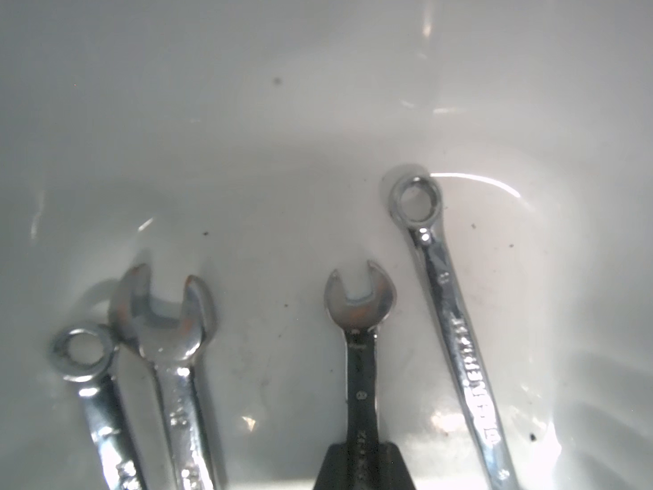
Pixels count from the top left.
[request] The small wrench near (x=167, y=340) — left of the gripper or not?
[reply] Yes.
